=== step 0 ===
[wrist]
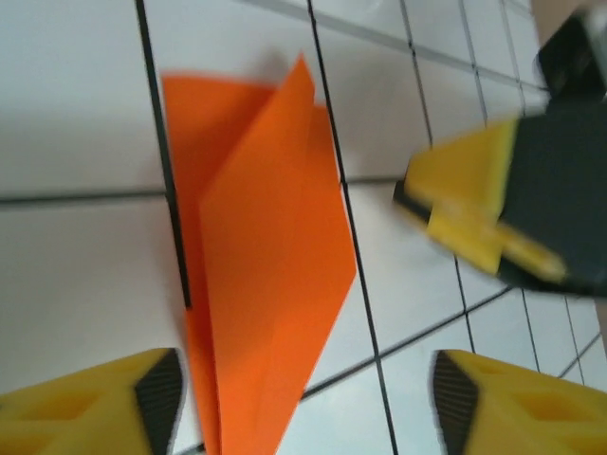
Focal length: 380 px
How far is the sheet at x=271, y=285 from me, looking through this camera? about 16.2 cm
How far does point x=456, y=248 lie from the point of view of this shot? about 18.4 cm
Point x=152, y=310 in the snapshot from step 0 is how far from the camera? about 14.0 cm
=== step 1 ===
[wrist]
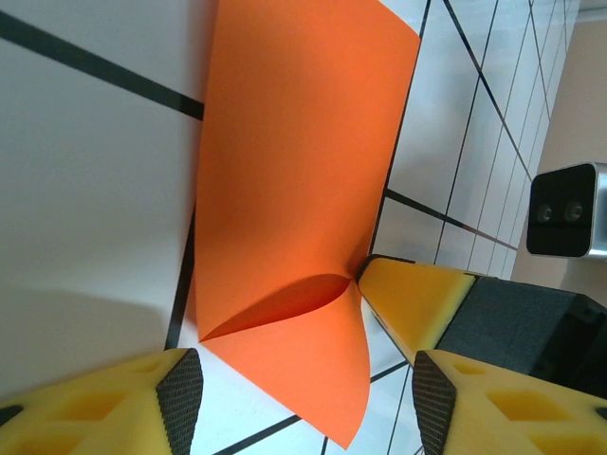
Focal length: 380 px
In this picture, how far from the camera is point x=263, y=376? about 12.7 cm
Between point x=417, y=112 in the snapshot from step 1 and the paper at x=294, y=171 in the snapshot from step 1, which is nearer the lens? the paper at x=294, y=171 in the snapshot from step 1
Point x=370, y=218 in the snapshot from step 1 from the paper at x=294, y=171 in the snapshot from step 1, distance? about 5.8 cm
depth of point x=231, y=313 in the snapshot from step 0 about 14.7 cm
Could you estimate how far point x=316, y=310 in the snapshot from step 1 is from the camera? about 14.1 cm
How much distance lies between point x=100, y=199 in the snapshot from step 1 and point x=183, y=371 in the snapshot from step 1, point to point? about 4.1 cm
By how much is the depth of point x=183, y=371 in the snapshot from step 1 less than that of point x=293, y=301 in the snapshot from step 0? 9.6 cm
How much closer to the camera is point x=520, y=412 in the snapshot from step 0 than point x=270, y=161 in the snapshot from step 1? 4.4 cm
